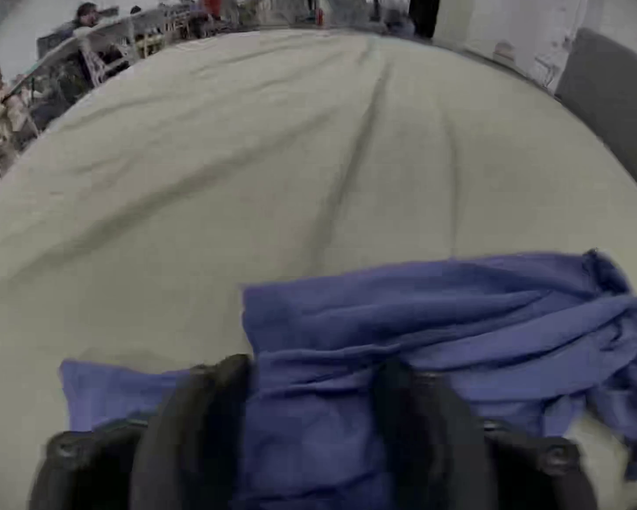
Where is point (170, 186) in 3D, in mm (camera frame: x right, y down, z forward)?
(-109, -50, 158)

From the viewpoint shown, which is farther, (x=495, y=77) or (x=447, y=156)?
(x=495, y=77)

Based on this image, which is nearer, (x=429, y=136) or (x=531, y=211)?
(x=531, y=211)

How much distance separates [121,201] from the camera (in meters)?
0.15

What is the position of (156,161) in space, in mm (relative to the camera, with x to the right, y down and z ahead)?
(-137, -78, 173)

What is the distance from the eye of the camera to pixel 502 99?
322 millimetres

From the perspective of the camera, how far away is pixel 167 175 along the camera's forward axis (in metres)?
0.16

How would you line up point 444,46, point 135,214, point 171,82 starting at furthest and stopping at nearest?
1. point 444,46
2. point 171,82
3. point 135,214

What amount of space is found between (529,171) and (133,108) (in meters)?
0.50

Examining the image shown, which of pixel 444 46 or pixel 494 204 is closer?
pixel 494 204

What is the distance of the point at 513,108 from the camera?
0.30 m

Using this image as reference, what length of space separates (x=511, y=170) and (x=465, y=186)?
8.6cm

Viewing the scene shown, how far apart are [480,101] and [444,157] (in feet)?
0.76

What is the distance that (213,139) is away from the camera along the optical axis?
0.19 m

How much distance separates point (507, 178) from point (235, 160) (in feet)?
0.80

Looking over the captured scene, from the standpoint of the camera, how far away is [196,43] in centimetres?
47.4

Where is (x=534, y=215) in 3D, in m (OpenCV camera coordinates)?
(0.190, -0.033, 0.164)

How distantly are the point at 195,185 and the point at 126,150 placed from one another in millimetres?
120

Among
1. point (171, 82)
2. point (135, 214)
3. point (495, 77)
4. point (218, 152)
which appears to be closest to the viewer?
point (135, 214)

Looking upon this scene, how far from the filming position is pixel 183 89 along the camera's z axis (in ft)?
0.85

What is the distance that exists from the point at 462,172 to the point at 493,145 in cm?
9.3

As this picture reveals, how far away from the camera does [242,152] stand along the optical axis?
18.0 centimetres

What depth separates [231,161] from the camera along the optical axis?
6.85 inches
